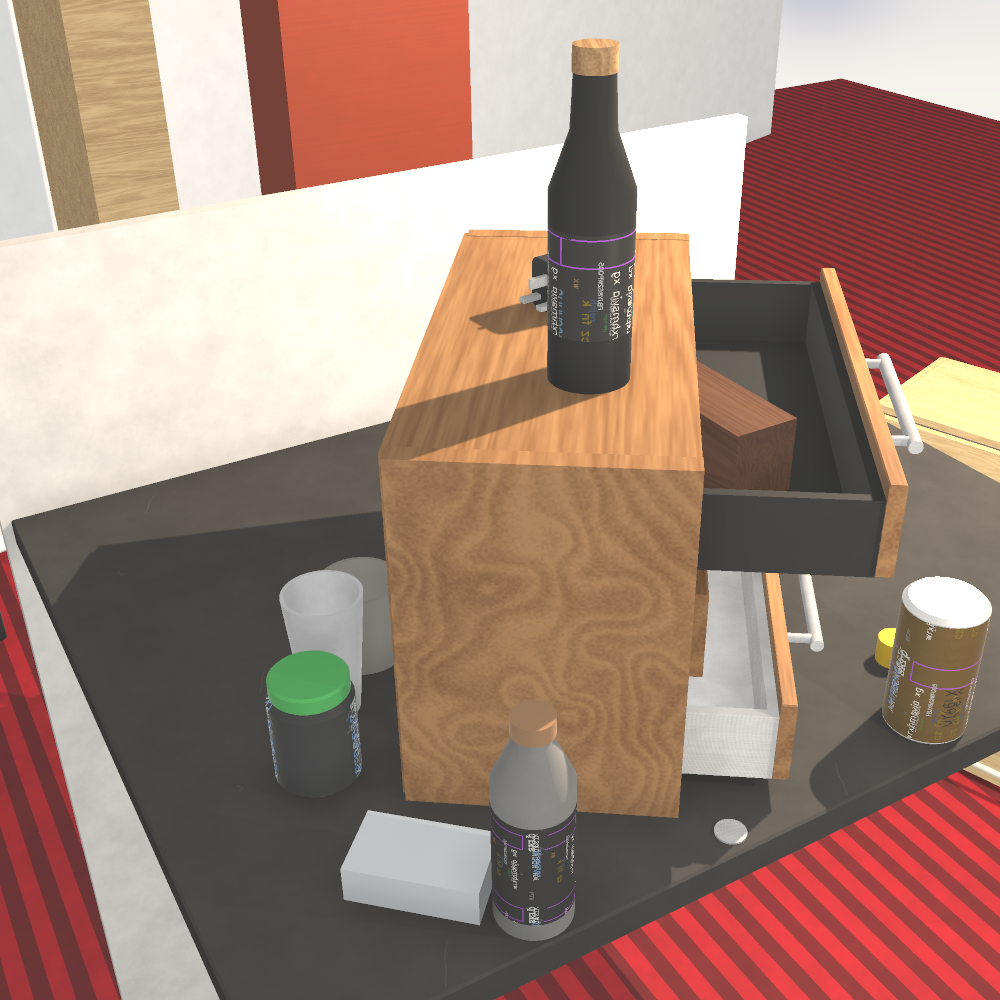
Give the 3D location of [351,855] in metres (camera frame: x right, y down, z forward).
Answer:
(-0.103, 0.246, 0.879)

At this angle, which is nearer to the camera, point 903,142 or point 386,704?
point 386,704

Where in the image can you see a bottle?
(591, 234)

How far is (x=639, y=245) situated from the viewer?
1155 mm

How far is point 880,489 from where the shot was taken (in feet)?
2.745

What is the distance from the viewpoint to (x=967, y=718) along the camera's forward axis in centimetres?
101.0

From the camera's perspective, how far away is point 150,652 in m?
1.130

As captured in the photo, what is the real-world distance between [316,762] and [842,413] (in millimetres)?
475

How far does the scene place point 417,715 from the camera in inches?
36.27

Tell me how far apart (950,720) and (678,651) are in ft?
0.893

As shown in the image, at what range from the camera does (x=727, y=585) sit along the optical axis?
1.169 m

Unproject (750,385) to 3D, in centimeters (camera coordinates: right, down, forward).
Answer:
(21.9, -10.0, 110.6)

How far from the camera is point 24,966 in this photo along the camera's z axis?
6.160ft

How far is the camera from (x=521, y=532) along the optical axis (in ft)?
2.727

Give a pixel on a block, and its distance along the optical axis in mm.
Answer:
[419,867], 868 mm

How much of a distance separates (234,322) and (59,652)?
0.425 metres

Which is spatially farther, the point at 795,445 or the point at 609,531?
the point at 795,445

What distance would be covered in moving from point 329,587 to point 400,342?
503 millimetres

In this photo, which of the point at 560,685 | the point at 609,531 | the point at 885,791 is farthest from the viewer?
the point at 885,791
